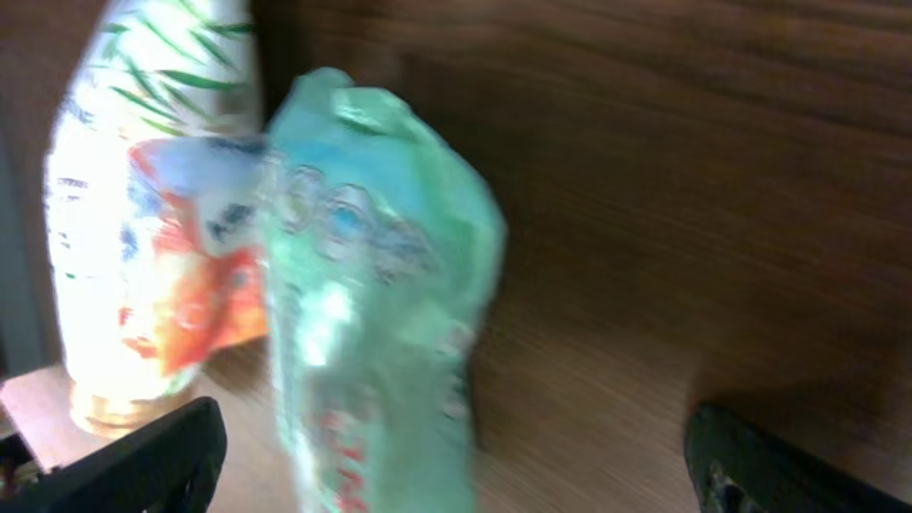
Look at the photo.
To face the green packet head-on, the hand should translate 1.1 cm to the left and 4.2 cm up.
